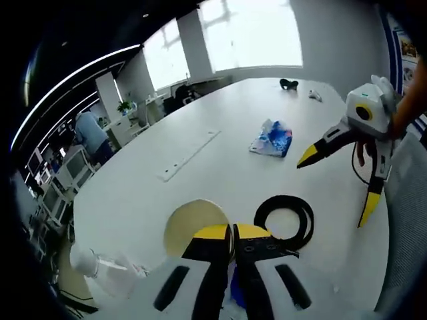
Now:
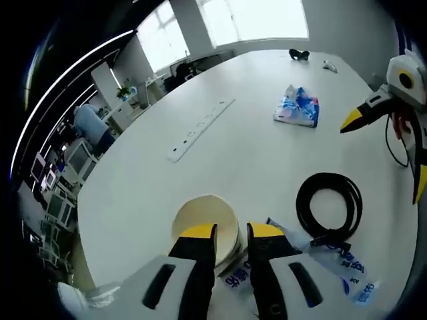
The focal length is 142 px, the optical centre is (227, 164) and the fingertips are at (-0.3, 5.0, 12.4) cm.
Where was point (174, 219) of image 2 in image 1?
[165, 228]
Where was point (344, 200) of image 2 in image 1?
[298, 216]
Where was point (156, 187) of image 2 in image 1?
[148, 200]
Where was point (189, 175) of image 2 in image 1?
[175, 193]
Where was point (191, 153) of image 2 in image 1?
[179, 175]
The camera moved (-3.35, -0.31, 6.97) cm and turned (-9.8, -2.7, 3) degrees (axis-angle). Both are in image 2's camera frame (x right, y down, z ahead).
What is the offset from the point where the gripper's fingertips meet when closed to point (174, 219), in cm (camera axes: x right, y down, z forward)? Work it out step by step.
Same point in image 1: (165, 228)
Lens distortion: too large to triangulate
Depth by eye ≈ 13.3 cm
Right of the camera ≈ -5.5 cm
Down from the camera ≈ 5.8 cm
From the fingertips = (right, down, depth) − fingertips = (-5.5, 5.8, 13.3) − (-0.3, 5.0, 12.4) = (-5.2, 0.8, 0.9) cm
Between the fingers? no
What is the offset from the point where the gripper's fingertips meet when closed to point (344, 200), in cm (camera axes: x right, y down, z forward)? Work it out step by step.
Same point in image 1: (298, 216)
Lens distortion: too large to triangulate
Depth by eye ≈ 15.5 cm
Right of the camera ≈ 17.9 cm
Down from the camera ≈ 5.5 cm
From the fingertips = (right, down, depth) − fingertips = (17.9, 5.5, 15.5) − (-0.3, 5.0, 12.4) = (18.2, 0.5, 3.1) cm
Between the fingers? no
